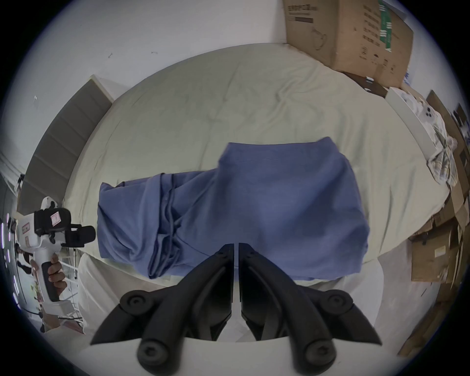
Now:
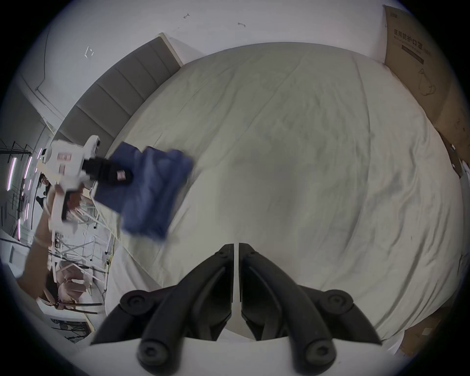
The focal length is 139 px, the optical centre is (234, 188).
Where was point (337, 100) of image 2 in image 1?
[204, 91]
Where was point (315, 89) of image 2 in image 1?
[191, 90]
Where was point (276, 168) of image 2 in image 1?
[152, 153]
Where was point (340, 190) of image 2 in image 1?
[189, 148]
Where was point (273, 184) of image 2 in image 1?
[149, 164]
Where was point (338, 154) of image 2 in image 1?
[191, 127]
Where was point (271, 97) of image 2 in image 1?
[158, 110]
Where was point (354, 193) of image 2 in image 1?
[200, 145]
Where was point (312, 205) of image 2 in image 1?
[170, 165]
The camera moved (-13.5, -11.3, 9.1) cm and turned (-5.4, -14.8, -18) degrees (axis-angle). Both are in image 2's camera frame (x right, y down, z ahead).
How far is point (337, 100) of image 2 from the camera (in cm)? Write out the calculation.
Same point in image 1: (204, 91)
Lens distortion: too large to triangulate
Depth ≈ 20.8 cm
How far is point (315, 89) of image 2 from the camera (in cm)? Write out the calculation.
Same point in image 1: (191, 90)
Lens distortion: too large to triangulate
Depth ≈ 23.7 cm
